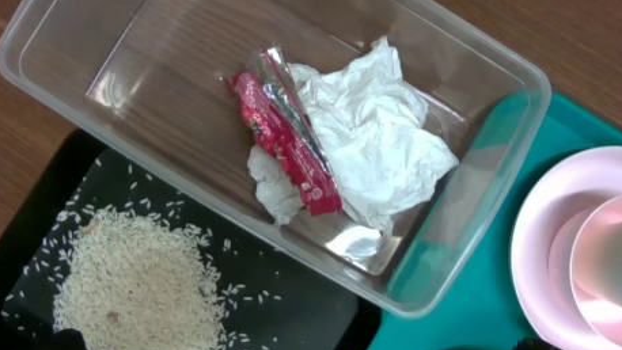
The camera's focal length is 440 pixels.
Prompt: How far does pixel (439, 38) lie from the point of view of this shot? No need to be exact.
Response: 315 millimetres.

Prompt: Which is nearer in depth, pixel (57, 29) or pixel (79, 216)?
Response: Pixel (57, 29).

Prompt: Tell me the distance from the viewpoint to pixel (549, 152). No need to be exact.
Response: 389 millimetres.

